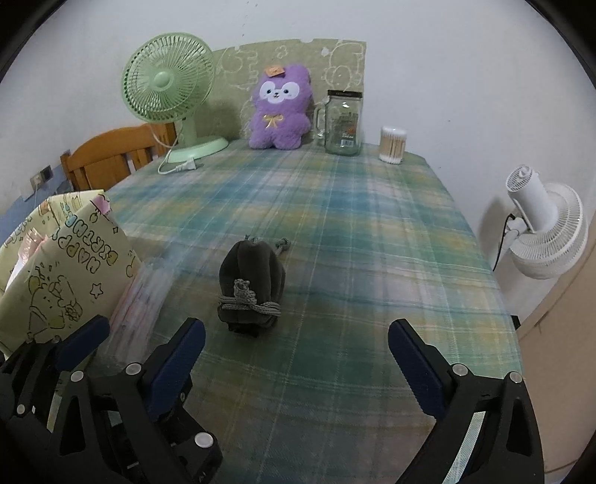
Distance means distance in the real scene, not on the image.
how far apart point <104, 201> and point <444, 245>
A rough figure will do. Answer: My estimate is 33cm.
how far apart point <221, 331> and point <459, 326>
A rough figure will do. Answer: My estimate is 19cm.
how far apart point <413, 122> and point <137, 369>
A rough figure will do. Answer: My estimate is 64cm.
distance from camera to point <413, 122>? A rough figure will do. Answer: The camera is 44cm from point <413, 122>.
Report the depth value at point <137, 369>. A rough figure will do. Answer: Around 7cm.
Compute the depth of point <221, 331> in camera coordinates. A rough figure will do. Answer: It's 16cm away.
